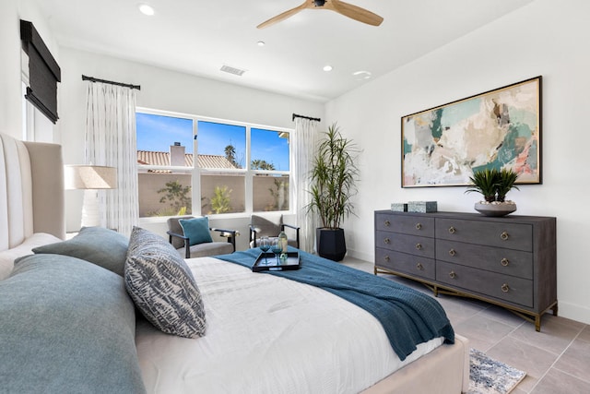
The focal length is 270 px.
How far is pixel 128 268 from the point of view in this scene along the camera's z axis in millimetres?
981

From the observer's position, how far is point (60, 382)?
1.71ft

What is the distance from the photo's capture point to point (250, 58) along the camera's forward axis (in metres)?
3.54

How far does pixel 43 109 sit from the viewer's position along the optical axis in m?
2.32

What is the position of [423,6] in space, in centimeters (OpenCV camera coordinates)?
(123, -181, 256)

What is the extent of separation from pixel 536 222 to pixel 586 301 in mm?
909

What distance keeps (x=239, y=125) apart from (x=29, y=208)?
3150mm

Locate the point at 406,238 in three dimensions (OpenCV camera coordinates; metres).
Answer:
(1.33, 0.50, 3.21)

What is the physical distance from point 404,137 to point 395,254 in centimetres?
165

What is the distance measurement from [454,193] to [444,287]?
1132 millimetres

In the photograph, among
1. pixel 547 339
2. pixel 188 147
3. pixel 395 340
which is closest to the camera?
pixel 395 340

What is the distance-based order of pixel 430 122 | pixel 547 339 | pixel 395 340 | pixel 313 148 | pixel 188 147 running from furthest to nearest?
pixel 313 148 > pixel 188 147 > pixel 430 122 > pixel 547 339 > pixel 395 340

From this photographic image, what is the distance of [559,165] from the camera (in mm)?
2439

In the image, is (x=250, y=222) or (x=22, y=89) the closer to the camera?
(x=22, y=89)

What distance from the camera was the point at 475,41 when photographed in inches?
118

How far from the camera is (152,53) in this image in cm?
339

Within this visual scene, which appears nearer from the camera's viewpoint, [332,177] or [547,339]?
[547,339]

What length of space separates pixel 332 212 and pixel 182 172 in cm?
250

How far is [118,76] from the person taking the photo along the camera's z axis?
3.52 m

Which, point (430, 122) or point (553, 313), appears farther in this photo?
point (430, 122)

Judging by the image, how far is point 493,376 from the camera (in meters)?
1.68

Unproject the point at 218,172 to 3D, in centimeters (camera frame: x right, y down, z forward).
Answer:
(-125, -41, 438)

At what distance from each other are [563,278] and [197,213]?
14.2 ft
